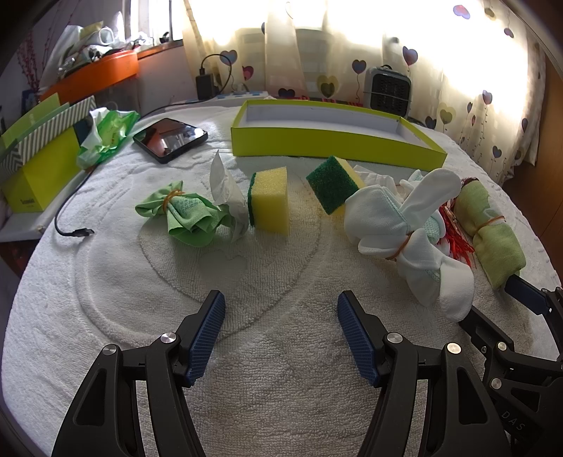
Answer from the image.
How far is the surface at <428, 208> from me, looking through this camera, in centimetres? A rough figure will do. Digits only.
11
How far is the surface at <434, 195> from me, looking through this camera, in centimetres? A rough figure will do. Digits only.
10
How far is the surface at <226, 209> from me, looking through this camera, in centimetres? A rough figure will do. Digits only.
13
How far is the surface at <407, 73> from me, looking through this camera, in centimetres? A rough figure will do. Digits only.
42
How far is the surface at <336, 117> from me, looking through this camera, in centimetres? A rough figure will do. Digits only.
31
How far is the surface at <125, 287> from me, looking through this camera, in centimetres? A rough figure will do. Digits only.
12
